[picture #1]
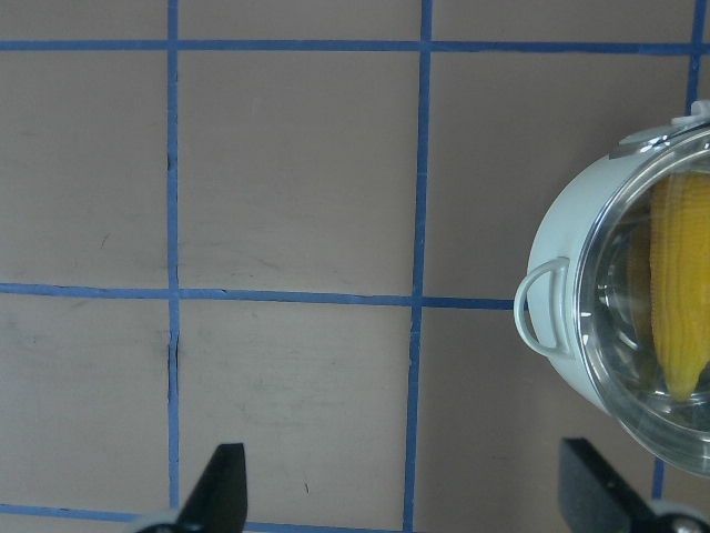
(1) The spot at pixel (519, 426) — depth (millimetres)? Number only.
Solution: 497
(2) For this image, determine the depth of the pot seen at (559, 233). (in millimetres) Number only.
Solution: 397
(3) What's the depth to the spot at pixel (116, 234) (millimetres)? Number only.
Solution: 506
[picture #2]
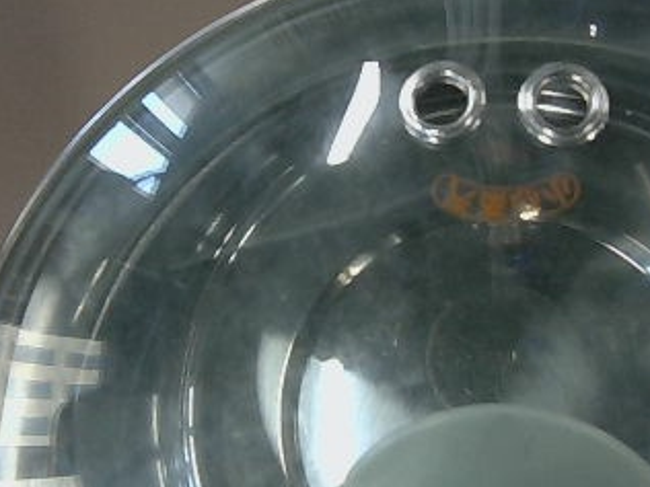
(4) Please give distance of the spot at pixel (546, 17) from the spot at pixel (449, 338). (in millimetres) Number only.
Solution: 103
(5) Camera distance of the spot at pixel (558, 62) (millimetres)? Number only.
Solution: 202
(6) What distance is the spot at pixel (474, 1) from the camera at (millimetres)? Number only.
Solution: 191
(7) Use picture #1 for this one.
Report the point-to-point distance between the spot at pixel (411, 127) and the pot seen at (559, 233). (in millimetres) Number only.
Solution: 171
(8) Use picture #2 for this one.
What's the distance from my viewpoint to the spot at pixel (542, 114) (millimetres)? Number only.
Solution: 214
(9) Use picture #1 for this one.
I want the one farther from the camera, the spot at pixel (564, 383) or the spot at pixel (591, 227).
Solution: spot at pixel (564, 383)
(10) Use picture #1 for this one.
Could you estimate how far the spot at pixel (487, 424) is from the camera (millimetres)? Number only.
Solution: 499
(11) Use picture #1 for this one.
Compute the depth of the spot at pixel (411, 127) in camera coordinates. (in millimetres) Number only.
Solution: 480
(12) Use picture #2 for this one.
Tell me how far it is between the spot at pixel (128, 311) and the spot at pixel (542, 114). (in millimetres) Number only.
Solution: 105
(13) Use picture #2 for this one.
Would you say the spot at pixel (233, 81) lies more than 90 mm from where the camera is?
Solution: yes
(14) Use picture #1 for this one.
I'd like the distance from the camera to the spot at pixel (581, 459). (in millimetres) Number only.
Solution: 131
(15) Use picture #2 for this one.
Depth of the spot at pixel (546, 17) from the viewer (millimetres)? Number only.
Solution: 192
